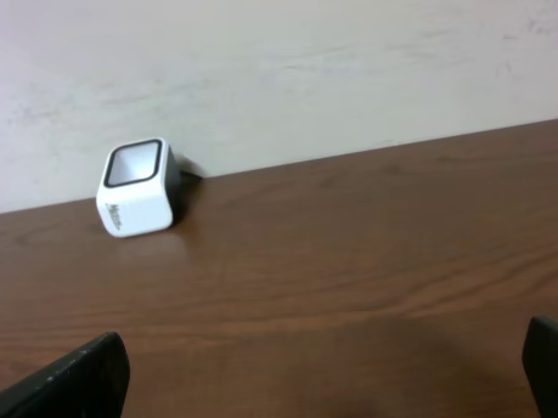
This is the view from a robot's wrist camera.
What is the projected distance from the fingertips to the small white box-shaped scanner along the approach direction? 37.2 centimeters
Does the end effector need a leftward or rightward shift to align with the small white box-shaped scanner? left
